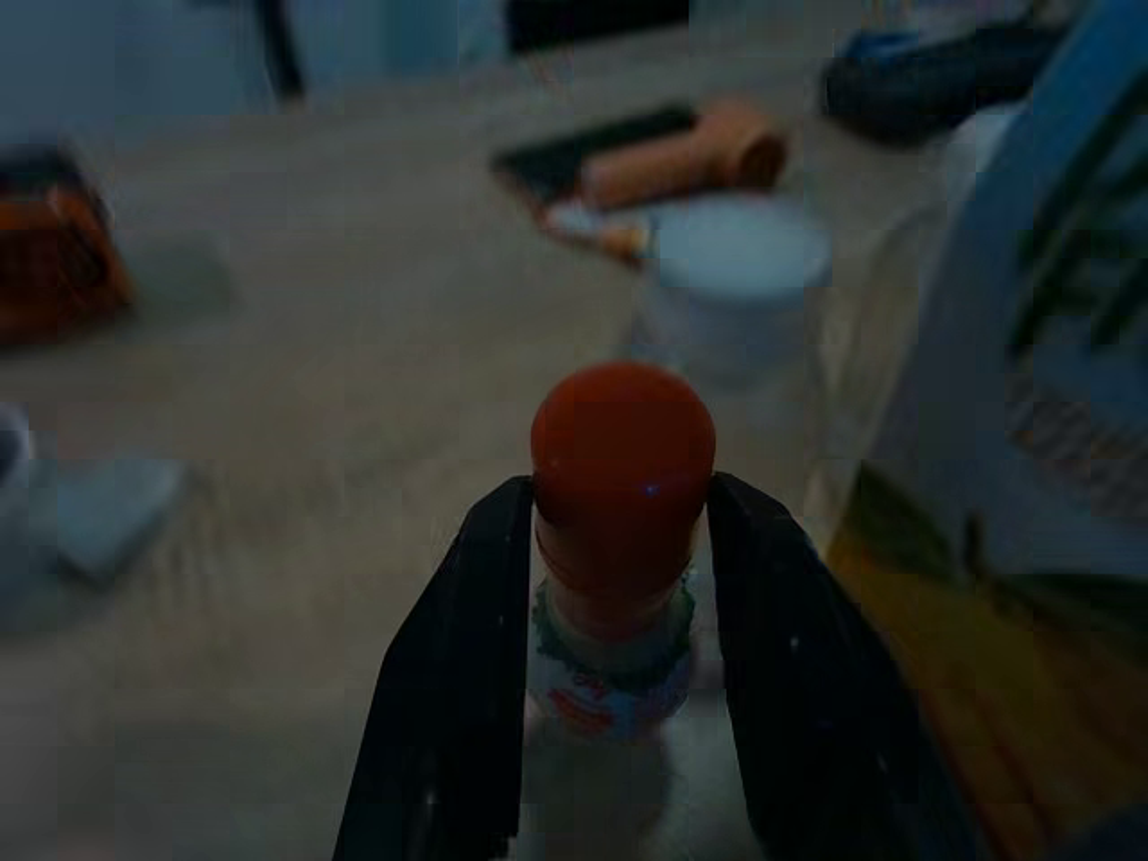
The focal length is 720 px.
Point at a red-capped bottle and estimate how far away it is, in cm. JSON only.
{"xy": [619, 434], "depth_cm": 9.4}
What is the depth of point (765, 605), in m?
0.079
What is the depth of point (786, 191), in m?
0.409
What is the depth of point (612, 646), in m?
0.106
